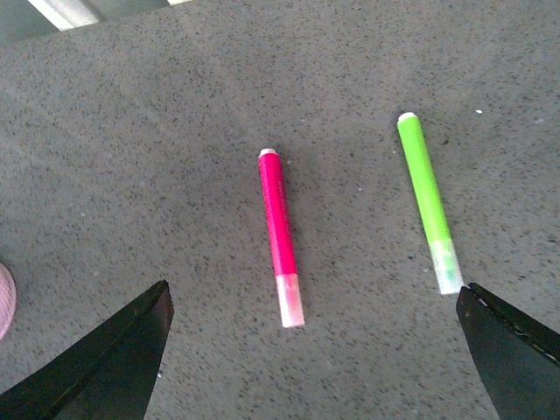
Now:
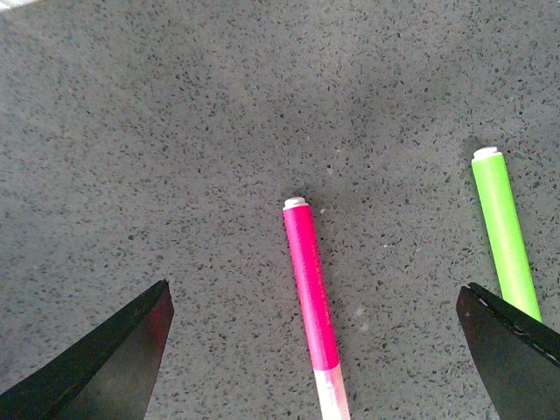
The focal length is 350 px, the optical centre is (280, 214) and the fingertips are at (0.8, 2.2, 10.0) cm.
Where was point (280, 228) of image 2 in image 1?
[257, 175]
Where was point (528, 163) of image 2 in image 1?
[439, 127]
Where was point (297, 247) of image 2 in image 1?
[266, 182]
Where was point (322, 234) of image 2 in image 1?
[288, 179]
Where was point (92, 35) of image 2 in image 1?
[130, 44]
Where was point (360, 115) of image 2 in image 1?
[318, 96]
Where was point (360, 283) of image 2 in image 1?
[315, 215]
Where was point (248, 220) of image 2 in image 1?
[232, 169]
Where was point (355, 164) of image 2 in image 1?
[314, 129]
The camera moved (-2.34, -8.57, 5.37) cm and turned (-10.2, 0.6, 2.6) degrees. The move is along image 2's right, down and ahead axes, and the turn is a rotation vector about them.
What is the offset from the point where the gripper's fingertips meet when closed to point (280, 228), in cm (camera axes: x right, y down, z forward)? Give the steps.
Match in image 1: (257, 175)
Lens distortion: small
With the camera's turn undone = (257, 175) rotated by (10.2, -0.6, -2.6) degrees = (249, 111)
Parallax in y = 111 - 228 = -117 px
Pixels from centre = 111 - 214 = -103 px
Depth = (focal length * move down - pixels from centre * move ahead) / parallax = (350 * (-8.57) - (-103) * 5.37) / (-117) = (-2999.5 - (-553.11)) / (-117) = -2446.39 / (-117) = 20.9 cm
Right of the camera = (x - centre x) * depth / focal length = (280 - 280) * 20.9 / 350 = 0.0 cm
Down from the camera = (y - centre y) * depth / focal length = (228 - 214) * 20.9 / 350 = 0.8 cm
Offset = (right, down, depth) - fingertips = (0.0, 0.8, 20.9) - (0.8, 2.2, 10.0) = (-0.8, -1.4, 10.9) cm
Between the fingers? no
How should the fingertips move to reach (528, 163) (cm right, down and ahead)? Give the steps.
Match in image 1: (439, 127)
Lens distortion: small
With the camera's turn undone = (439, 127) rotated by (10.2, -0.6, -2.6) degrees = (439, 50)
Parallax in y = 50 - 163 = -113 px
Pixels from centre = 50 - 214 = -164 px
Depth = (focal length * move down - pixels from centre * move ahead) / parallax = (350 * (-8.57) - (-164) * 5.37) / (-113) = (-2999.5 - (-880.68)) / (-113) = -2118.82 / (-113) = 18.8 cm
Right of the camera ~ 13.5 cm
Down from the camera ~ -2.8 cm
Offset = (right, down, depth) - fingertips = (13.5, -2.8, 18.8) - (0.8, 2.2, 10.0) = (12.7, -5.0, 8.8) cm
Between the fingers? no
